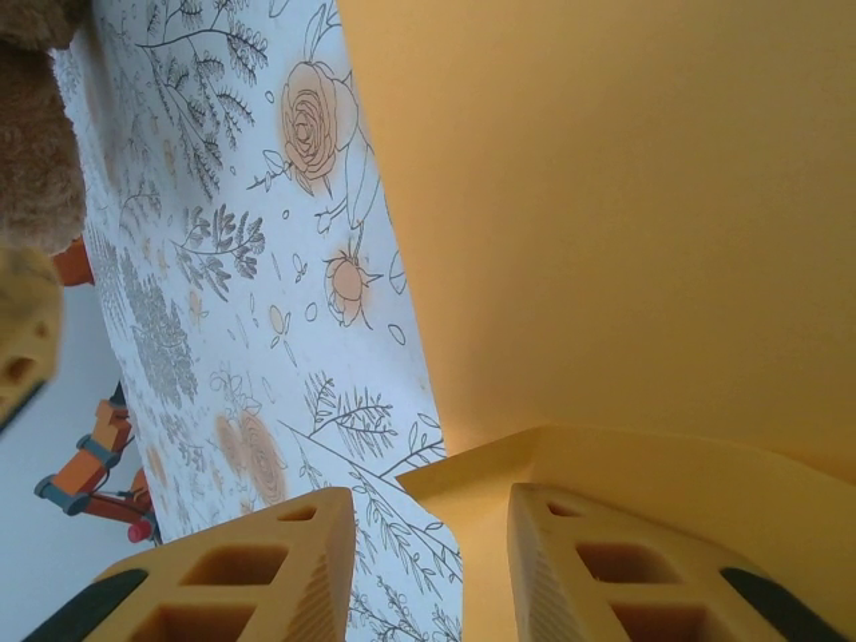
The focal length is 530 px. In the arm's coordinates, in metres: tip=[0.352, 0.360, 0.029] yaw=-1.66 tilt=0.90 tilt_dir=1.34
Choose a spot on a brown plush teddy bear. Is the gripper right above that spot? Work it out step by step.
Brown plush teddy bear: at (43, 203)
Going straight down, the gripper lands at: (438, 508)
Offset right in the picture: about -0.264 m
Offset up in the picture: about 0.033 m
Picture right, in the arm's axes = (cos(yaw), sin(yaw)) = (cos(-1.66), sin(-1.66)) = (-0.089, -0.996)
Picture up, in the arm's axes = (-sin(yaw), cos(yaw)) = (0.996, -0.089)
Move = offset right * picture right + offset up * picture up = -0.264 * (-0.089, -0.996) + 0.033 * (0.996, -0.089) = (0.056, 0.260) m
New position = tip + move = (0.352, 0.360) + (0.056, 0.260) = (0.408, 0.620) m
Length of the move = sqrt(0.056^2 + 0.260^2) = 0.266 m
Lined up (within 0.02 m)? 0.266 >= 0.02, so no
